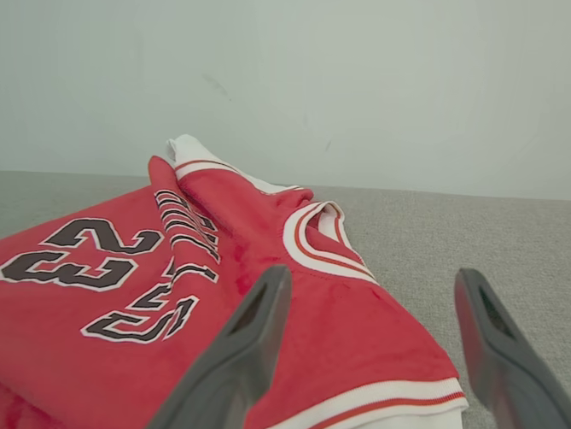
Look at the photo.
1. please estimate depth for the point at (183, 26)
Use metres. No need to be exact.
0.63
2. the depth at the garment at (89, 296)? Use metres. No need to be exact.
0.28
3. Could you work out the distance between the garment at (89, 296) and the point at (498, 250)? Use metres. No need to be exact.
0.29
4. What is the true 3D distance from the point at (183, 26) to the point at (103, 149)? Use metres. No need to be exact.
0.25
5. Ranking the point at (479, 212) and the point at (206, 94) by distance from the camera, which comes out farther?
point at (206, 94)
